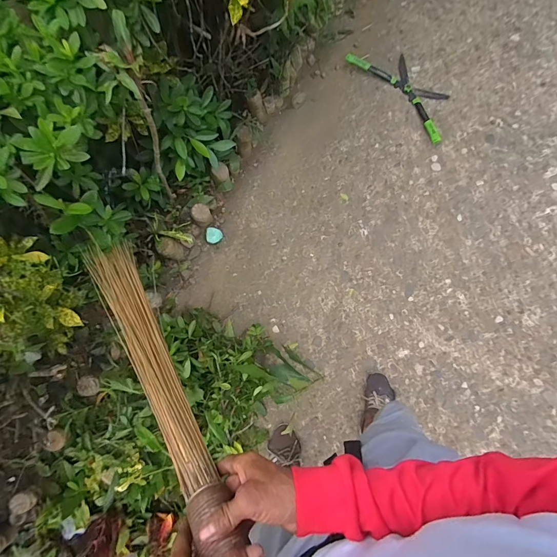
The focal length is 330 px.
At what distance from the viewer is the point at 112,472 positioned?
3.628ft

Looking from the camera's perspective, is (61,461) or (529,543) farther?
(61,461)

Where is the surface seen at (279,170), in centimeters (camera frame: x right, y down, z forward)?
(0.4, -50.2, 154.8)

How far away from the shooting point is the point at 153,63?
1.01 meters

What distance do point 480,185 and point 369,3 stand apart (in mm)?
1105

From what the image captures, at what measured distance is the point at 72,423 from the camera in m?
1.18

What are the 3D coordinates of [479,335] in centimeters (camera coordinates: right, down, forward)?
(83.7, 23.6, 138.8)

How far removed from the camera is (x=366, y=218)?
4.900 ft

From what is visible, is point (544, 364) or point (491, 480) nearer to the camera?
point (491, 480)

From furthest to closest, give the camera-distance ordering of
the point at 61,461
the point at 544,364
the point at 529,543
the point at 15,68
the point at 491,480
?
1. the point at 544,364
2. the point at 61,461
3. the point at 15,68
4. the point at 491,480
5. the point at 529,543

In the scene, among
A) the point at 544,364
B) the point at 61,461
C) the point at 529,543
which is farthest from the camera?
the point at 544,364

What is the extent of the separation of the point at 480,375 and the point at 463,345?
0.13 m

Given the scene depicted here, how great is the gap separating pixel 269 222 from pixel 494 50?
1431mm

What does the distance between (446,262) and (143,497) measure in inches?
57.21

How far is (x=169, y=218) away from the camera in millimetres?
1427

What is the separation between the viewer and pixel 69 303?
894mm

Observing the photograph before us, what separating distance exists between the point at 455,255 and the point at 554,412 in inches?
28.46

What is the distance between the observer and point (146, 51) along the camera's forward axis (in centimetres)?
97.8

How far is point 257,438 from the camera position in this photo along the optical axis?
49.35 inches

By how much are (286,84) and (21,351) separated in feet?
4.82

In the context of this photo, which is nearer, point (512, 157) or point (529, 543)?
point (529, 543)

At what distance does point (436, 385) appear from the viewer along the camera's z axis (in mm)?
1331

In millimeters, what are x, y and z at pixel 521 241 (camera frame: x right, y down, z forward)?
(1091, -165, 1497)
